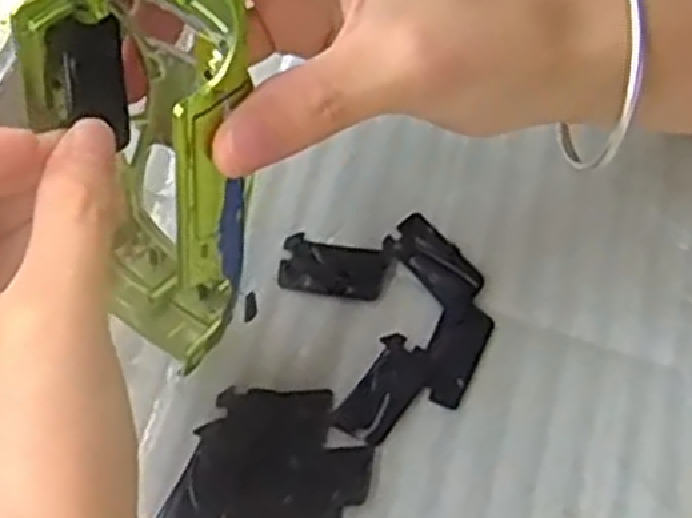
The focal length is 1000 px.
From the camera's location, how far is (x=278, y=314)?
312mm

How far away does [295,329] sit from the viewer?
0.311 meters

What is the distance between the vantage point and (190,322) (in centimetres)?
26.9

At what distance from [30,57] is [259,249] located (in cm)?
11.5

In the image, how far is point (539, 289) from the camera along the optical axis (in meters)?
0.324

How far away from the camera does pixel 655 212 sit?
33.6 cm

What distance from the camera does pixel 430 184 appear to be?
0.328m

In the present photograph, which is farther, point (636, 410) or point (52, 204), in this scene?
point (636, 410)

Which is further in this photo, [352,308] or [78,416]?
[352,308]

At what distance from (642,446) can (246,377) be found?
121mm

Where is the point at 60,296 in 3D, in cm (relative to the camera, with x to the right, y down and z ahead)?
(-5.8, 0.7, 20.3)

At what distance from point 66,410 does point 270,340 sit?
117mm

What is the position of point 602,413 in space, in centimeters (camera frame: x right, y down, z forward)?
(7.8, 4.7, 31.3)

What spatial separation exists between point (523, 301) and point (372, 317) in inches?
1.93

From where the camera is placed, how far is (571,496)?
11.92 inches

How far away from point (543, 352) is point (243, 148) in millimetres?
151

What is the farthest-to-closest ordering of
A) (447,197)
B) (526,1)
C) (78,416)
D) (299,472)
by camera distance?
(447,197)
(299,472)
(526,1)
(78,416)

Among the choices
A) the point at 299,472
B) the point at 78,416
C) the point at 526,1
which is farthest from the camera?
the point at 299,472

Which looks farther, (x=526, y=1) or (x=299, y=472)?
(x=299, y=472)

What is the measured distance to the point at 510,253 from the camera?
1.068ft

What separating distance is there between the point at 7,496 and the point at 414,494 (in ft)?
0.462

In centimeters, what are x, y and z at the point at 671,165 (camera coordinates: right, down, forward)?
(10.9, -3.2, 33.9)

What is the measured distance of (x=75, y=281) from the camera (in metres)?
0.205
